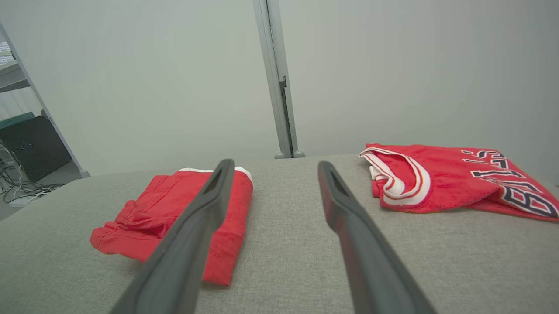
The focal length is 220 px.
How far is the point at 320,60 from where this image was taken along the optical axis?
630 millimetres

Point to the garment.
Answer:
(174, 218)

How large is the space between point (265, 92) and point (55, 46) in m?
0.817

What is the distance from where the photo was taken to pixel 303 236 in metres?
0.256

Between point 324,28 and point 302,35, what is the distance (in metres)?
0.062

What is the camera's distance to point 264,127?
0.756 m

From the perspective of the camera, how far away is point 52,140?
5.740 ft

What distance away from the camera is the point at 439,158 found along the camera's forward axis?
0.326 metres

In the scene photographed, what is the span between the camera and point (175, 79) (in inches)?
28.80

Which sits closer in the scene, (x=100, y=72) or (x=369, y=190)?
(x=369, y=190)

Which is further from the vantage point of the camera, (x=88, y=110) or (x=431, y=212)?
(x=88, y=110)

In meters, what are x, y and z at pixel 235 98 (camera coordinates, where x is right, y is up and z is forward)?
(-0.146, 0.188, 0.724)

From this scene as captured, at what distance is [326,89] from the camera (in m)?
0.663

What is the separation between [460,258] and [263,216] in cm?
22.2

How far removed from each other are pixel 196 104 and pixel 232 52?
0.228m

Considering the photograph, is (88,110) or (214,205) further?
(88,110)

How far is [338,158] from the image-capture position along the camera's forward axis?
0.444 meters

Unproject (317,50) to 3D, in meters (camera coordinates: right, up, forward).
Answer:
(0.113, 0.299, 0.619)

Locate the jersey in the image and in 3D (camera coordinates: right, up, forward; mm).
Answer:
(459, 181), at (235, -36, 273)
